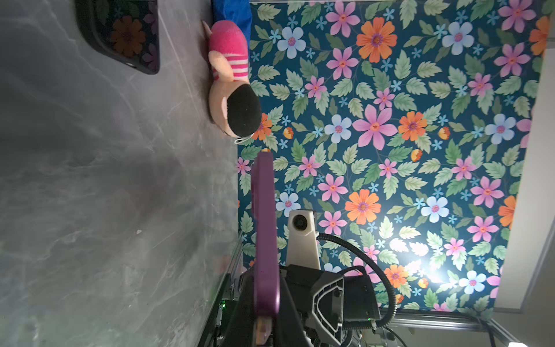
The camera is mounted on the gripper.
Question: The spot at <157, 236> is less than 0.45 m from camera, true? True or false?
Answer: true

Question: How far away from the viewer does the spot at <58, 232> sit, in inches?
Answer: 4.5

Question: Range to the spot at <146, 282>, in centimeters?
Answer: 19.5

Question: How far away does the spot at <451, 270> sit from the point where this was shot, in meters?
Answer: 0.686

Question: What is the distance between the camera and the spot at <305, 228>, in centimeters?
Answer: 25.4

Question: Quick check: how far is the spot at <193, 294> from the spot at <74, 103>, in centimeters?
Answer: 29.1

